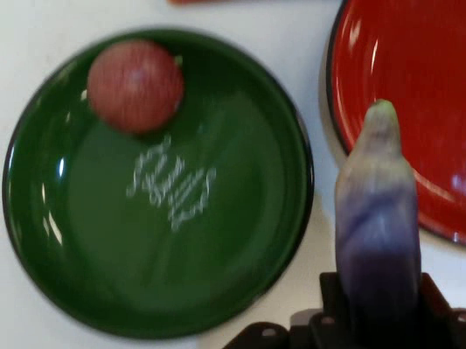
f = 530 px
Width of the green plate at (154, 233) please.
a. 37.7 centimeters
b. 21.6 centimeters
b
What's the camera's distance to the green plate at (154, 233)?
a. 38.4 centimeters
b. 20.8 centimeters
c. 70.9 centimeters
a
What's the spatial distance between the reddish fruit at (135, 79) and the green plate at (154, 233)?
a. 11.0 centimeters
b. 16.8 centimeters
a
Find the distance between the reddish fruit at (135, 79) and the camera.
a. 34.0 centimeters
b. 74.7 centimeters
a
